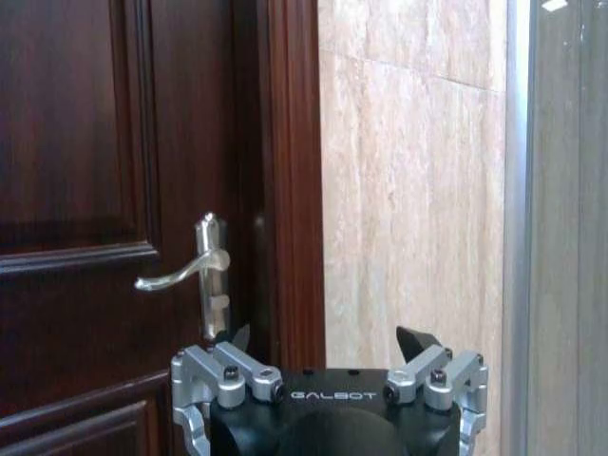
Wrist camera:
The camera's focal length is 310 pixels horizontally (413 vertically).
distance from camera to the point at (383,292) (inches): 19.6
more distant: the point at (492,193) or the silver lever handle located at (177,278): point at (492,193)
the point at (568,147) distance to camera (inches): 24.1
the point at (185,297) camera distance (inches): 17.5
the silver lever handle located at (177,278) ↔ the point at (492,193) distance (inches): 23.8
